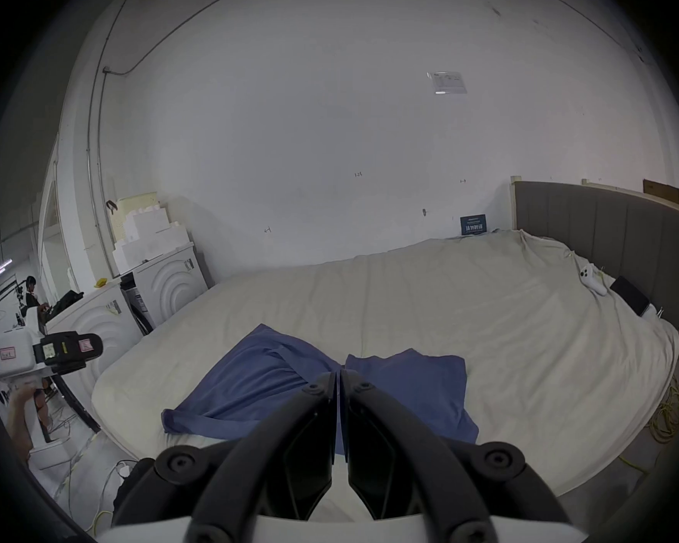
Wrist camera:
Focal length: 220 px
In terms of distance to the camera, which is greater: the surface at (337, 226) or the surface at (398, 162)? -> surface at (337, 226)
In terms of distance to the camera, which is greater: the surface at (360, 99) or the surface at (441, 382)? -> surface at (360, 99)
In terms of distance to the camera, which is greater: the surface at (383, 313) or the surface at (197, 195)? -> surface at (197, 195)
What's the distance from my viewpoint to the surface at (505, 246) (meters)? Just the number. -> 0.817
Measure the straight-line distance from the surface at (383, 313) to the surface at (197, 195). Use meters. Just the number. -> 1.556
